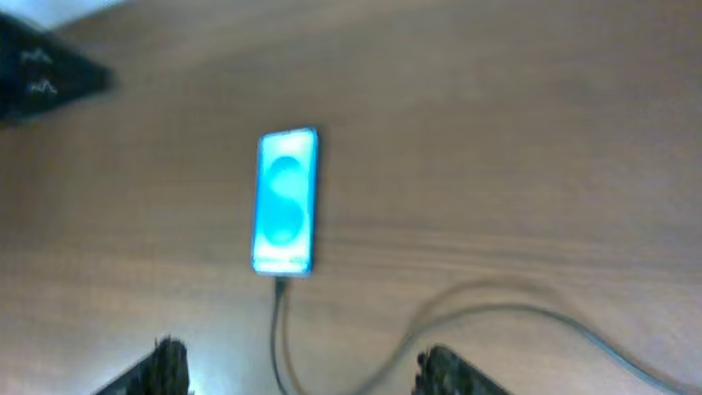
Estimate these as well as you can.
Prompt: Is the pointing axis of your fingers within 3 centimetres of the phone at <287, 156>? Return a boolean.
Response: False

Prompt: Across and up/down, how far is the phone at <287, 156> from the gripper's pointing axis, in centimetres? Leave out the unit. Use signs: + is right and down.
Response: [-2.8, 5.0]

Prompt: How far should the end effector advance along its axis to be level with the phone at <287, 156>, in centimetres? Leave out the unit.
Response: 35.9

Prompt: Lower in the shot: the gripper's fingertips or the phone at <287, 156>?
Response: The gripper's fingertips

